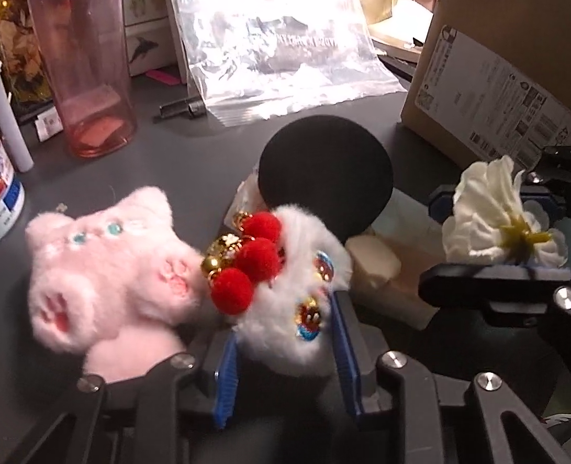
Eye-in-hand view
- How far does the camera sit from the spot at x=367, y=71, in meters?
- 0.294 meters
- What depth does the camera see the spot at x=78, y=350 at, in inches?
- 3.6 inches
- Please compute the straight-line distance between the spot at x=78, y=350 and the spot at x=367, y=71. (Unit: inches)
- 13.0 inches
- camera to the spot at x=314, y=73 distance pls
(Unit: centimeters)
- 26.5 centimeters
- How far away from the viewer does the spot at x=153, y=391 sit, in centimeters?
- 6.6 centimeters
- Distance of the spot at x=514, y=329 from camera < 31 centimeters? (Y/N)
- Y
